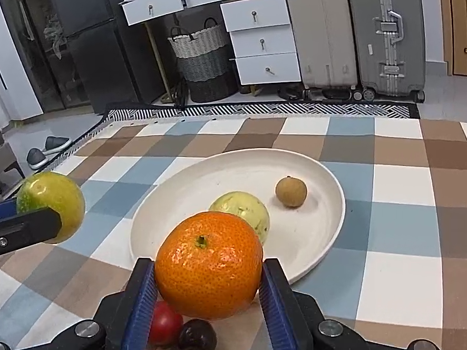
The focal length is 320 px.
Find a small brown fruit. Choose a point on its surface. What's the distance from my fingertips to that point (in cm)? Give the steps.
Where the fingertips would meet: at (210, 279), depth ≈ 12.9 cm
Small brown fruit: at (290, 191), depth ≈ 28.6 cm
Forward = object depth - fingertip depth = 28.6 - 12.9 = 15.7 cm
Right of the fingertips ≈ 7.3 cm
Down from the fingertips ≈ -3.5 cm
Straight-line distance = √(forward² + right² + down²) = √(15.7² + 7.3² + (-3.5)²) = 17.7 cm
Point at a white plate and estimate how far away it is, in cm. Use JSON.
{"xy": [312, 245], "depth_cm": 25.3}
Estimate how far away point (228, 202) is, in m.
0.252
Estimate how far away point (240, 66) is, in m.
1.647
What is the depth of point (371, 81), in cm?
134.8
